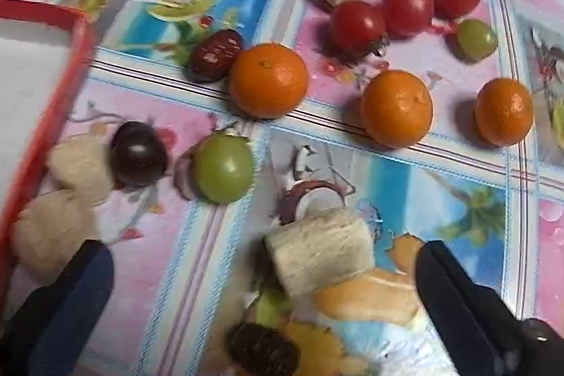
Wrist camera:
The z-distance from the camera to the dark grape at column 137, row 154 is 15.7 centimetres.
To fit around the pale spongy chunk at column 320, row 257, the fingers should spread 3.7 centimetres.
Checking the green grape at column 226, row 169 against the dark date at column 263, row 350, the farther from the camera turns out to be the green grape.
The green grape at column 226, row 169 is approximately 2.6 centimetres in width.
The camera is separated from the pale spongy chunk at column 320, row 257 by 13.8 centimetres.
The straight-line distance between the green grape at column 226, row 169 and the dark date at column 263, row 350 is 6.9 centimetres.
